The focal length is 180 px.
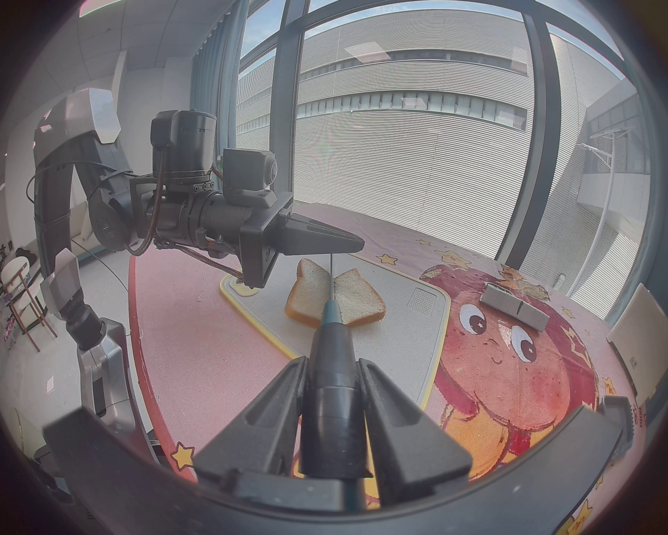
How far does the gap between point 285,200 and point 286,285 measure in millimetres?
105

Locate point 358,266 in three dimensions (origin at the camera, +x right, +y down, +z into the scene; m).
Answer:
(0.040, -0.002, 0.275)

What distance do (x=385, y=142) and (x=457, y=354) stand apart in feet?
2.749

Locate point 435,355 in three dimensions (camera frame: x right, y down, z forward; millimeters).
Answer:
(97, 82, 147)

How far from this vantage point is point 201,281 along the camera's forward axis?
0.215 metres

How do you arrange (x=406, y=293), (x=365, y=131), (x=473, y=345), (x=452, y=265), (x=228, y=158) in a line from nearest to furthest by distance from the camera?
(x=228, y=158), (x=473, y=345), (x=406, y=293), (x=452, y=265), (x=365, y=131)

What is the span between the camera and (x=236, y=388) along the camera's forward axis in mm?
113

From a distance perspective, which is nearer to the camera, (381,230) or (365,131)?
(381,230)

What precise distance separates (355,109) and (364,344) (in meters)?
0.996

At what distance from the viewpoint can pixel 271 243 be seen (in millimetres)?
137

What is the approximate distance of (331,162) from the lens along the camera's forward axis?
2.920ft

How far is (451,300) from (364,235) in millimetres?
232

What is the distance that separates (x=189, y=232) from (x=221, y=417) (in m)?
0.148

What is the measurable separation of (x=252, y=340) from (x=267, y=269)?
0.232 feet

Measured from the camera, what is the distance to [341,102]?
2.369ft

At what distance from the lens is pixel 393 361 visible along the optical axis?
14.3cm

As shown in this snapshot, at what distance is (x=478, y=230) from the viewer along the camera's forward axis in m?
0.587

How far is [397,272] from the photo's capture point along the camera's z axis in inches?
10.72

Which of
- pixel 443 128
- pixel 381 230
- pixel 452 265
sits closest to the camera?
pixel 452 265

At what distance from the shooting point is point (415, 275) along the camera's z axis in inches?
10.76

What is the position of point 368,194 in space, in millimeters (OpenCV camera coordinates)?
(169, -353, 821)

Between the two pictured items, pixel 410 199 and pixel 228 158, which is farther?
pixel 410 199

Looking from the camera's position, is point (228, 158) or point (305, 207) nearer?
point (228, 158)
